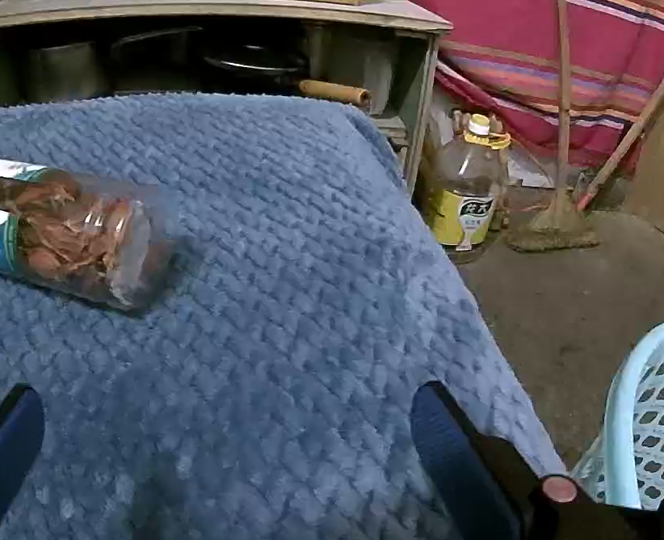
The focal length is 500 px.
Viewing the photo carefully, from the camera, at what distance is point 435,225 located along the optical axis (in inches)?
43.38

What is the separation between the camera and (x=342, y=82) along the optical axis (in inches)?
31.48

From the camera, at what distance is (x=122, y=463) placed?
0.500ft

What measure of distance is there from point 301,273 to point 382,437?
9.3cm

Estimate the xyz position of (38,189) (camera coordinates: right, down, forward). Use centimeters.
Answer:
(-13.0, -3.6, 19.2)

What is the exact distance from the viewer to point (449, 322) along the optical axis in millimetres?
229

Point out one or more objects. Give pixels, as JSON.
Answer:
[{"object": "clear jar", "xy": [36, 223]}]

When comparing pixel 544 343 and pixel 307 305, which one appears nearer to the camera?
pixel 307 305

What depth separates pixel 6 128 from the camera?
0.316 meters

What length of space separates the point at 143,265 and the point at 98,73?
2.315ft

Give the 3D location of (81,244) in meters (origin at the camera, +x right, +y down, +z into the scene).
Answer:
(-0.103, -0.010, 0.187)

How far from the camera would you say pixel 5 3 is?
0.639 metres

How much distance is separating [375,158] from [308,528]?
0.278 meters

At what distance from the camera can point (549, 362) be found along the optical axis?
94.1 centimetres

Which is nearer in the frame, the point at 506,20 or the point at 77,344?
the point at 77,344

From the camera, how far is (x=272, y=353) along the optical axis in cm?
20.1

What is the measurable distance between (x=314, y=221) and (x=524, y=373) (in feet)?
2.570

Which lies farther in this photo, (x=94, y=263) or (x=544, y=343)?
(x=544, y=343)
